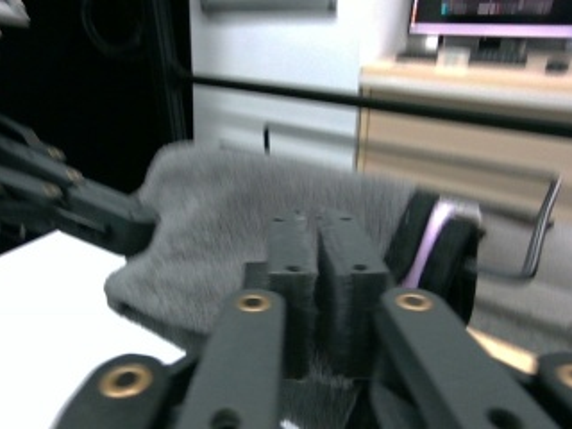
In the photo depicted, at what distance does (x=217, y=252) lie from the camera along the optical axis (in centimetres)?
17.7

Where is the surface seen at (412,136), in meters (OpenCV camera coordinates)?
(0.449, -0.278, 1.397)

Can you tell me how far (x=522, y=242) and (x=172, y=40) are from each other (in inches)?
65.42

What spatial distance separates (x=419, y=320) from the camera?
65 mm

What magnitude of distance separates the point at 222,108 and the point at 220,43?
10.74 inches

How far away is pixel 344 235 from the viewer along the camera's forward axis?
96mm

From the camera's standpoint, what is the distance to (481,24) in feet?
4.855

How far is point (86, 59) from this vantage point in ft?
4.594

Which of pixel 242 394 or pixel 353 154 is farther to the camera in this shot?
pixel 353 154

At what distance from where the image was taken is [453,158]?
4.405ft

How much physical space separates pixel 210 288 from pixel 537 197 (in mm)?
1360

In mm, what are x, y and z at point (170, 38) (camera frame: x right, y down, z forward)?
(-440, -672, 1461)

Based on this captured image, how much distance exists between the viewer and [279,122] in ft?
5.354

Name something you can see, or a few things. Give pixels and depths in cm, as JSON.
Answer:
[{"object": "towel", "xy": [254, 215], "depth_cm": 18.3}]

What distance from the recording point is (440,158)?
137.0cm

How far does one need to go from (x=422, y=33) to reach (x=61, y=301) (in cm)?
165.1

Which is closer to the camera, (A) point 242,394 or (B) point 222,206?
(A) point 242,394

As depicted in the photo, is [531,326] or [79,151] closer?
[531,326]
